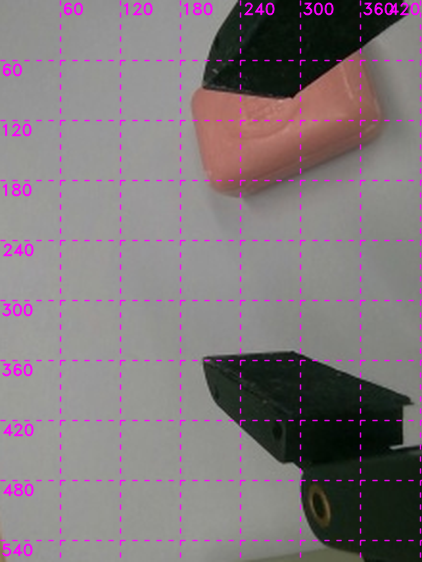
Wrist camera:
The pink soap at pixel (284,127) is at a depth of 164 mm.
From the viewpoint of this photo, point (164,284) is 237 mm away.
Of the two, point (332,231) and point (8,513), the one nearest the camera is point (332,231).
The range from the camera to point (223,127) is 182 mm.
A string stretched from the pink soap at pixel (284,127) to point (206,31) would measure 104 mm.
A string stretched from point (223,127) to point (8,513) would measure 323 mm.
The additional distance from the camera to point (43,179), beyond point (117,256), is 52 mm.
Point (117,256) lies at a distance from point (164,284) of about 43 mm.
